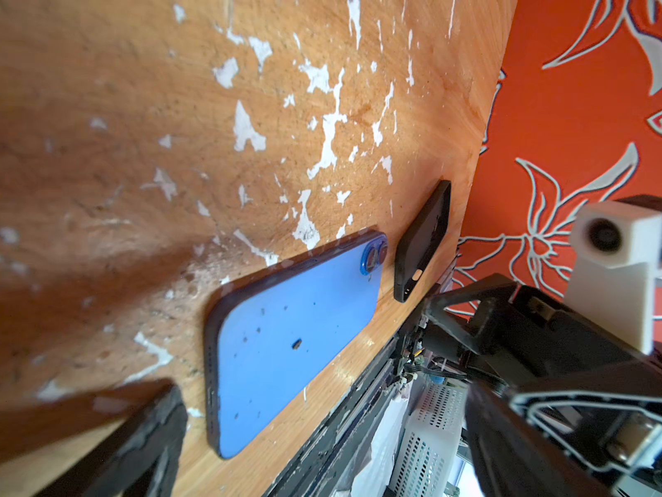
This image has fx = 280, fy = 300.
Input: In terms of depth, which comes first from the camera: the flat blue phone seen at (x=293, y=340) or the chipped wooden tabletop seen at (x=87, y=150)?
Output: chipped wooden tabletop
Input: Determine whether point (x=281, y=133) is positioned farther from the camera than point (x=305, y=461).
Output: no
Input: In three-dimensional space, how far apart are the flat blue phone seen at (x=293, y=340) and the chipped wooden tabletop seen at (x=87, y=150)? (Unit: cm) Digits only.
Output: 10.4
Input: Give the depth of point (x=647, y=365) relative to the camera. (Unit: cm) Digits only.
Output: 15.7
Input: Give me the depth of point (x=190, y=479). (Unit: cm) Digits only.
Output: 11.3
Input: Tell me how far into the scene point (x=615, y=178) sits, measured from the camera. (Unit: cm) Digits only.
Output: 53.2
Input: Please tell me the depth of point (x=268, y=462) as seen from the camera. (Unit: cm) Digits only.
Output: 16.2
